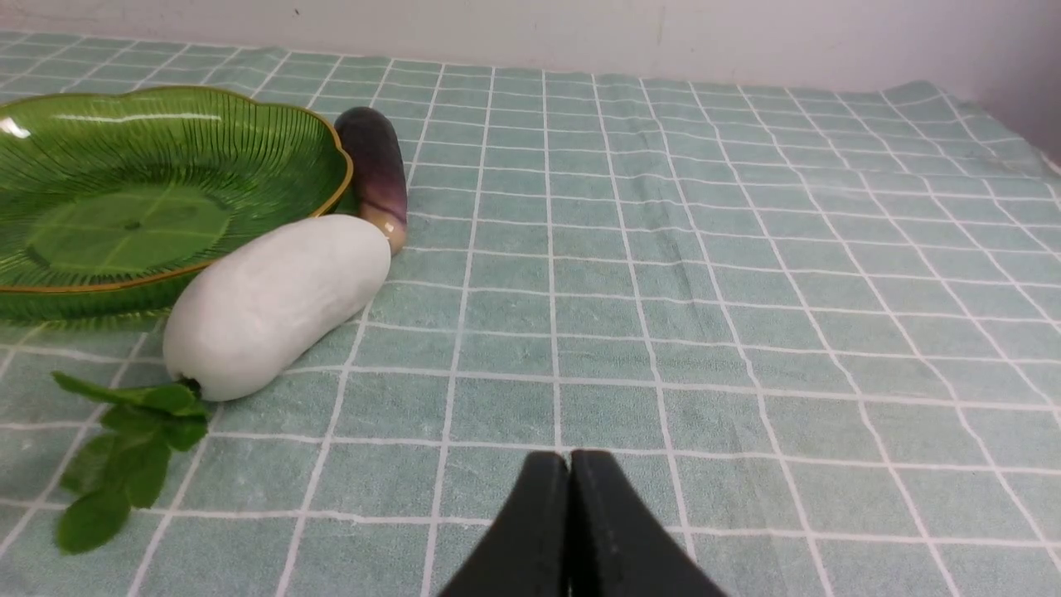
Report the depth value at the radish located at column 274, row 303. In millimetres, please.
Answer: 312 mm
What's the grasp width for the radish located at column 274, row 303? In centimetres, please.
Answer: 5.2 cm
